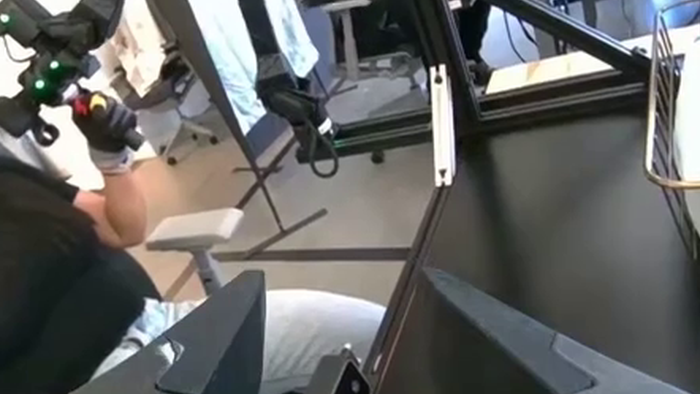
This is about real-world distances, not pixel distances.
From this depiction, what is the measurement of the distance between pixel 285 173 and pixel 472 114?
2.280m

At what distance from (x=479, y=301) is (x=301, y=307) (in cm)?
81.3

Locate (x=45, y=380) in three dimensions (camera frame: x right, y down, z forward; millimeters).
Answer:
(-453, 273, 719)

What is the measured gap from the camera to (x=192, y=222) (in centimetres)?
111.8

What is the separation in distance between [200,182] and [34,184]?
2440 mm

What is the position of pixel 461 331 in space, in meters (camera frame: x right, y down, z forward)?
(0.018, 0.023, 0.088)

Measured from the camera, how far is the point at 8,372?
70.5 cm

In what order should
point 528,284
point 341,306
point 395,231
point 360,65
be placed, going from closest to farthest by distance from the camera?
point 528,284 < point 341,306 < point 395,231 < point 360,65

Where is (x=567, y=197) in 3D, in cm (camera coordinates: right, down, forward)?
(21.7, 0.0, 53.7)

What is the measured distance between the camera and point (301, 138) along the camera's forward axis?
2.682 ft

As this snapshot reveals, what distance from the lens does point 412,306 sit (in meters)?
0.489

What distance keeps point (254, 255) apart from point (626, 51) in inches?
75.72

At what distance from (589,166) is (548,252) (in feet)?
0.443

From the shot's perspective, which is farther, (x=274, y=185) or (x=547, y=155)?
(x=274, y=185)

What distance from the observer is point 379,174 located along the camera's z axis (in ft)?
8.075

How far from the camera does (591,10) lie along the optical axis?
268.0 centimetres

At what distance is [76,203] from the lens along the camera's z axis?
0.894 meters

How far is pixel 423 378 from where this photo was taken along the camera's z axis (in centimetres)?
41.8

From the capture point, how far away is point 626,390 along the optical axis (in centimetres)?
6.3

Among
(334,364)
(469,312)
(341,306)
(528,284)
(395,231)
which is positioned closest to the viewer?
(469,312)

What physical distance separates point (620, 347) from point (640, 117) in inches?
12.72

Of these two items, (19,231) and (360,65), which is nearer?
(19,231)
